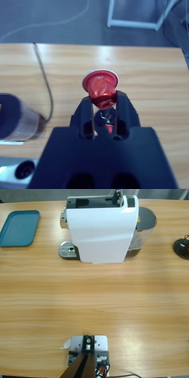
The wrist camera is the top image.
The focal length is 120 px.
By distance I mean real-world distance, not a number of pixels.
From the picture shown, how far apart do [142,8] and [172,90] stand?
5.354 feet

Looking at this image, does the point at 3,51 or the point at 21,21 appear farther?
the point at 21,21

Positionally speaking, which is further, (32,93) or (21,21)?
(21,21)

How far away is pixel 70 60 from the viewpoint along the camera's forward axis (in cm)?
52.4

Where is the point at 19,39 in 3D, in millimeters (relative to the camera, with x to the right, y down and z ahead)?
(-952, -694, 1566)

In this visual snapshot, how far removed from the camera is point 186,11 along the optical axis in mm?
1880

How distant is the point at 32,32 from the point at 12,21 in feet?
1.238

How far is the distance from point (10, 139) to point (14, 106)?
0.074 metres

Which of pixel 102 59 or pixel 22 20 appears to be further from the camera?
pixel 22 20

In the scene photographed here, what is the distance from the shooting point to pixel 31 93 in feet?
1.514

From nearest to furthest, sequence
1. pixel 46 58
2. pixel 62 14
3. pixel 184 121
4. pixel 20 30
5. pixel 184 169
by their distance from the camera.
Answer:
pixel 184 169, pixel 184 121, pixel 46 58, pixel 20 30, pixel 62 14

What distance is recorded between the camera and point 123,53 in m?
0.550

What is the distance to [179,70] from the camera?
52.7cm

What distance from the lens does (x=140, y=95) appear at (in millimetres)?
472

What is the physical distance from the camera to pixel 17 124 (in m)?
0.254

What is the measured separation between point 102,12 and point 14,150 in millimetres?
2080

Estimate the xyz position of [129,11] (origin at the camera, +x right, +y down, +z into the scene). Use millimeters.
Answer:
(489, -1143, 1635)

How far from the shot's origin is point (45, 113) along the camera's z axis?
1.424ft

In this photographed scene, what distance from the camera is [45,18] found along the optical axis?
5.706ft

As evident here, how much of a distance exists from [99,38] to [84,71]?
1.314 metres

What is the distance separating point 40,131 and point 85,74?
27.2cm

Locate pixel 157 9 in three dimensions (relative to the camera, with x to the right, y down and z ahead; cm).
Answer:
(86.7, -117.3, 158.4)

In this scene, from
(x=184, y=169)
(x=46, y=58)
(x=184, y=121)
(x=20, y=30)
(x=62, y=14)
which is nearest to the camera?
(x=184, y=169)
